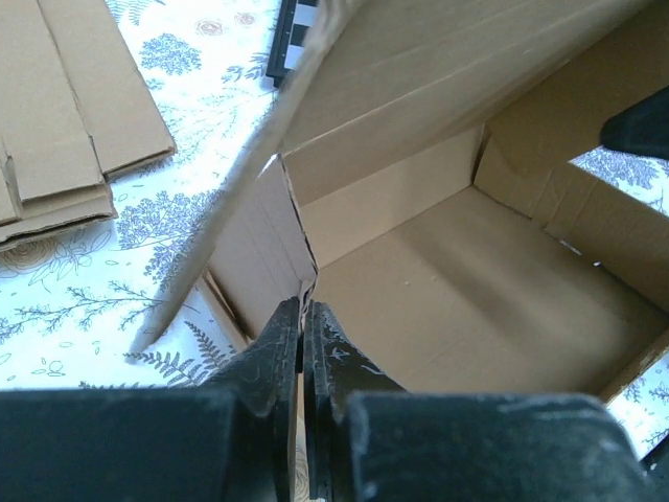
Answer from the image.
Question: What distance separates the paper box at (465,282) from the camera in inches? Just the number.
Answer: 13.0

Question: What depth does the camera see the spot at (83,100) at in inches? Just the number.
Answer: 14.4

Question: In this picture, how far from the camera is the spot at (85,314) in inches? Just the number.
Answer: 11.3

Question: Checking: how far is the spot at (558,306) from my camera right now in inches? Just the number.
Answer: 12.6

Question: What's the as-the-crow-flies distance from the paper box at (465,282) to the spot at (645,462) in inches? Just the number.
Answer: 6.8

Question: Which one is more distant from the lens: the spot at (645,462) or the spot at (270,346)?
Answer: spot at (645,462)

Question: Work out how far the spot at (536,334) is from the camera's viewpoint. Answer in inches. Just the number.
Answer: 12.1

Question: Quick one: depth of the spot at (546,326) in inches? Just the number.
Answer: 12.2

